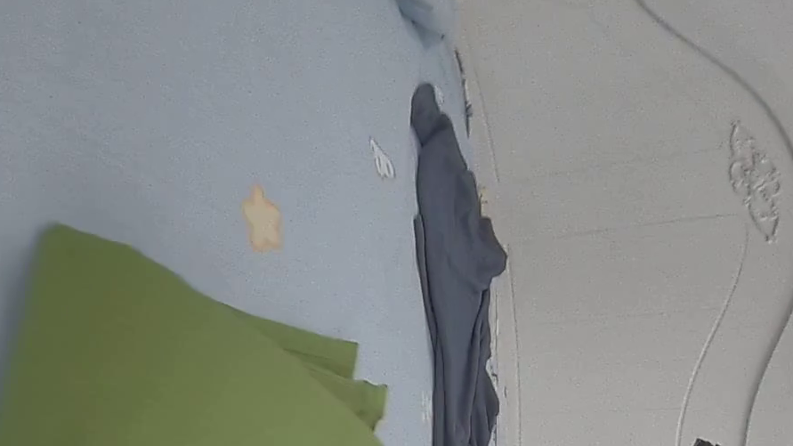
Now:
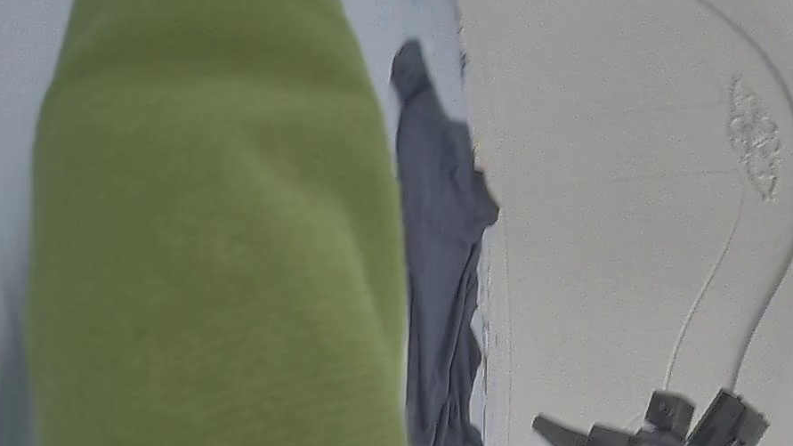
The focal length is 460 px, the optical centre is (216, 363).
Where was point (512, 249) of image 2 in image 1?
[518, 297]
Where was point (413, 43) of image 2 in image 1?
[427, 86]
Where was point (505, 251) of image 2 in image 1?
[511, 299]
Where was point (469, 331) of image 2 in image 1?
[486, 378]
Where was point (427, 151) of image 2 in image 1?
[444, 194]
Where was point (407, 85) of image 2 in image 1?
[425, 125]
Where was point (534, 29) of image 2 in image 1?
[535, 81]
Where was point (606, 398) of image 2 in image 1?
[619, 445]
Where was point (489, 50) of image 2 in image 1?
[491, 102]
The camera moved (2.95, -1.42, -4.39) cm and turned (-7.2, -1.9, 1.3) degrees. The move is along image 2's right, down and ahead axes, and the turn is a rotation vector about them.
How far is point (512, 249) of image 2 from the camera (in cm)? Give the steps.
In image 1: (518, 297)
Lens distortion: too large to triangulate
Depth by eye ≈ 79.0 cm
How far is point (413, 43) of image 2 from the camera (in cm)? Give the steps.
In image 1: (427, 86)
Lens distortion: too large to triangulate
Depth by eye ≈ 55.7 cm
